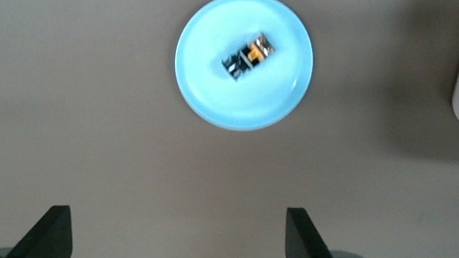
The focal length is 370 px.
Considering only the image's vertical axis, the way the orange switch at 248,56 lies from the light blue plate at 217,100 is up.
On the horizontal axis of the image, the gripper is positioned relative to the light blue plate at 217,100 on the left.
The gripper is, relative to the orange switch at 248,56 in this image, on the left.
